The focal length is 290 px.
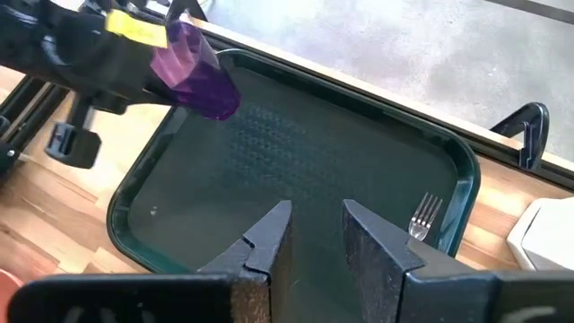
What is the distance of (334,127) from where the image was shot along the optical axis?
0.444m

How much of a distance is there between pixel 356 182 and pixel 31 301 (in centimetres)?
40.1

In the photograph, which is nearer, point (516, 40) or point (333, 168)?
point (333, 168)

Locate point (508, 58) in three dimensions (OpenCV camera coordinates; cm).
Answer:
(104.4, -50.3, 139.3)

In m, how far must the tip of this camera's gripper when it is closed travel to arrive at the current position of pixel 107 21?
0.205

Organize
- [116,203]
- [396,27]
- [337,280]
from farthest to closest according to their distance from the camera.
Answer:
[396,27]
[116,203]
[337,280]

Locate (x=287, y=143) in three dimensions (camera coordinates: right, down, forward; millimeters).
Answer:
(-7, -30, 444)

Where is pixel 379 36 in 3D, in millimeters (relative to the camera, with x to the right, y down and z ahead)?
(453, -653, 1497)

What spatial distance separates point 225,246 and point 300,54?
4.276 feet

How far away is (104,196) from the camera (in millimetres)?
448

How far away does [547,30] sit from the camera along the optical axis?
1.422 meters

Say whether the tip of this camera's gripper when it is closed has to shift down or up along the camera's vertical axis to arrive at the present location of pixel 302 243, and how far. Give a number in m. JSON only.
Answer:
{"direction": "down", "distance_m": 0.092}

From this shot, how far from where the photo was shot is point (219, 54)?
1.568 ft

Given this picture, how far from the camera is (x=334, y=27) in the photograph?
5.070ft

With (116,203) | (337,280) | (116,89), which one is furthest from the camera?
(116,203)

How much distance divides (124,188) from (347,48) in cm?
134.5

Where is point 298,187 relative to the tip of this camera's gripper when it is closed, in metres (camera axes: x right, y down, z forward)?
(-0.002, 0.018, 0.313)

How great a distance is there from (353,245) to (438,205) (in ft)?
1.160

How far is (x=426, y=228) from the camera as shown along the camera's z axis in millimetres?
387

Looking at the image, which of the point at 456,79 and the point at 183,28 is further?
the point at 456,79

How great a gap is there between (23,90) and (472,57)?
167.1cm

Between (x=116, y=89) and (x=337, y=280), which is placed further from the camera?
(x=337, y=280)

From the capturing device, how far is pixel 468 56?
1.415m

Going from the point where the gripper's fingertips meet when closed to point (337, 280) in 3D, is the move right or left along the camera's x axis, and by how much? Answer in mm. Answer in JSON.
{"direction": "right", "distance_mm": 49}

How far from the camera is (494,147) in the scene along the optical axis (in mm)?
400

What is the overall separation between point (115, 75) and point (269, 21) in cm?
155.6

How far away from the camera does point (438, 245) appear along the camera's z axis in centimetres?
37.9
